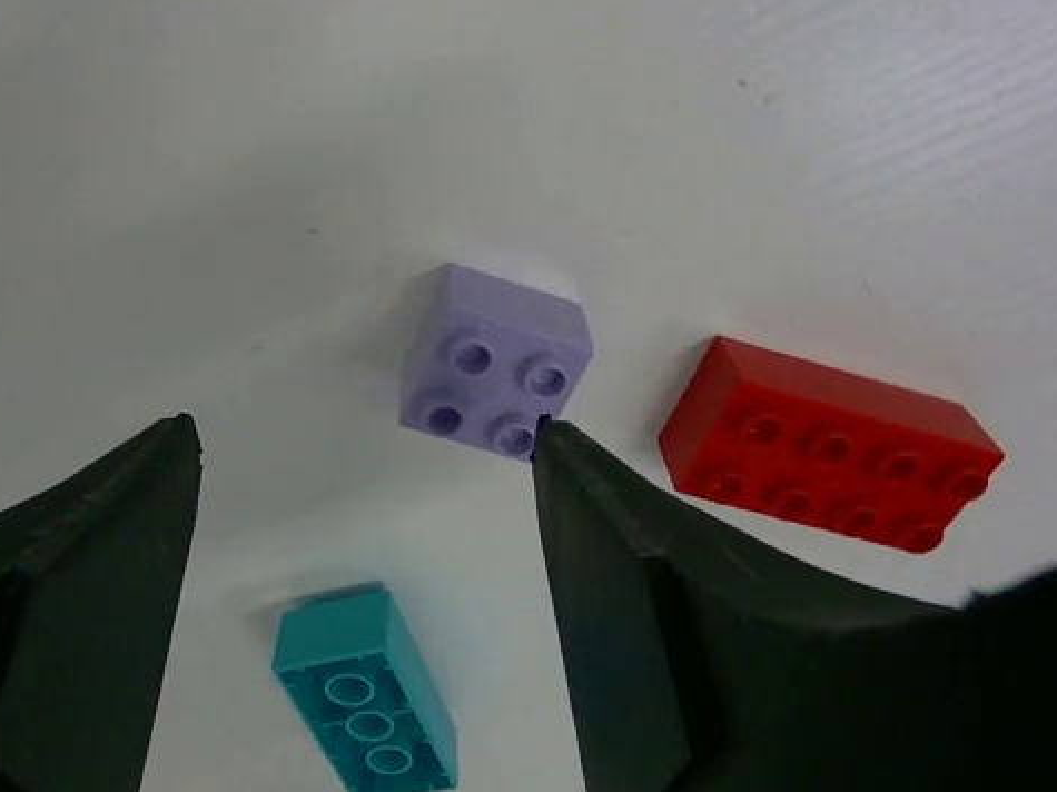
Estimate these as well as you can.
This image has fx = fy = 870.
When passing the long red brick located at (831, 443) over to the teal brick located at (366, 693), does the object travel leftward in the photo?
yes
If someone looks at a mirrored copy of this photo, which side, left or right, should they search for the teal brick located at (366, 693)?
right
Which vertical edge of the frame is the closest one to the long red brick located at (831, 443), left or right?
right
